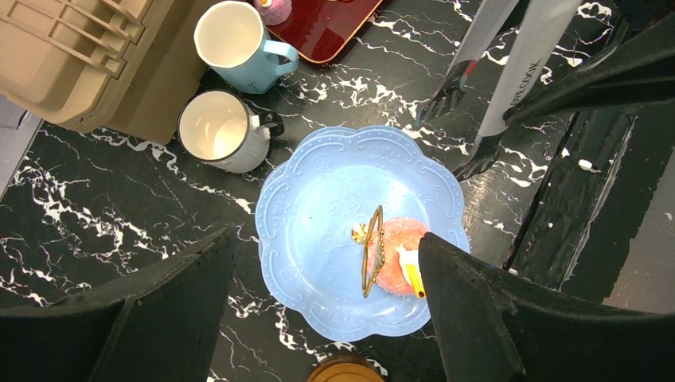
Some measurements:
Query: In a straight line, how far is the red tray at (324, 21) from the fingertips? Roughly is fine. Answer in a sentence.
Result: The red tray sits 44 centimetres from the gripper's fingertips.
Query: What is the forward (approach-axis) distance from the jaw tips to the white mug at (226, 134)? Roughly is fine. Answer in a sentence.
Result: For the fingertips to be even with the white mug at (226, 134), the arm must advance 23 centimetres.
Query: Is the white mug at (226, 134) to the gripper's left or to its right? Answer in a sentence.
Result: To reach the white mug at (226, 134), the hand has to go left.
Query: From the wrist camera view, how far is the light-blue mug at (237, 49) from the fingertips? Roughly is fine. Answer in a sentence.
Result: The light-blue mug at (237, 49) is located 32 centimetres from the end effector's fingertips.
Query: Gripper aimed at the red donut, within 5 centimetres?
Result: no
Query: How deep is the red donut relative to the fingertips, in the gripper's pointing direction? Roughly is fine. Answer in a sentence.
Result: Looking down the gripper's axis, the fingertips are behind the red donut by 5 centimetres.
